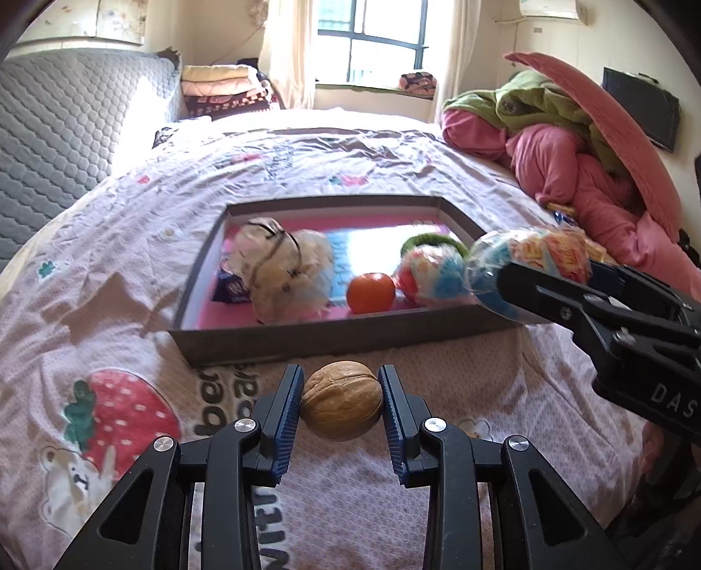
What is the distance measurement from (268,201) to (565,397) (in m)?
0.392

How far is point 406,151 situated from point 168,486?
793 millimetres

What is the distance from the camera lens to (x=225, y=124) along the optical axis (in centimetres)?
99.5

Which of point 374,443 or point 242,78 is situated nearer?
point 374,443

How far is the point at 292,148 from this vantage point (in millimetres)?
633

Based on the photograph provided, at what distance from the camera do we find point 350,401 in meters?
0.093

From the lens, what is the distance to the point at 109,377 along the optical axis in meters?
0.141

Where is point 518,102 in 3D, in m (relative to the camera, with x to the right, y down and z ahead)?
(0.557, -0.612, 0.647)

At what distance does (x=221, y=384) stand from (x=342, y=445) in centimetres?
8.8

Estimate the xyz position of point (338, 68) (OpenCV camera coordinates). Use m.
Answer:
(-0.119, -2.664, 2.665)

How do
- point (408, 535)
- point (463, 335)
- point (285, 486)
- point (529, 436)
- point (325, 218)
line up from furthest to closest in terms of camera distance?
point (325, 218) > point (463, 335) > point (529, 436) > point (285, 486) > point (408, 535)

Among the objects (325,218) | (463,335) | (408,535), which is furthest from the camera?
(325,218)

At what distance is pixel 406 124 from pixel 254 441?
1381mm

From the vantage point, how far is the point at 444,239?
289 mm

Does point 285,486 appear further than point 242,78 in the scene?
No

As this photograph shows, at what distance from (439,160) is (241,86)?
1.548 m

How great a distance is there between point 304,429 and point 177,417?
0.275 ft

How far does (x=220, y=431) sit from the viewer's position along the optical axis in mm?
68

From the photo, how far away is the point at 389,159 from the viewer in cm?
62.2

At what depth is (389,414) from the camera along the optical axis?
0.087m

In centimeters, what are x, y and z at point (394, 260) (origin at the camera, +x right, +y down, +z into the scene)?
(4.6, -2.6, 28.8)

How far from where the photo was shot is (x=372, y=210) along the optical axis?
374mm

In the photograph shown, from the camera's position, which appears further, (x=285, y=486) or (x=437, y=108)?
(x=437, y=108)
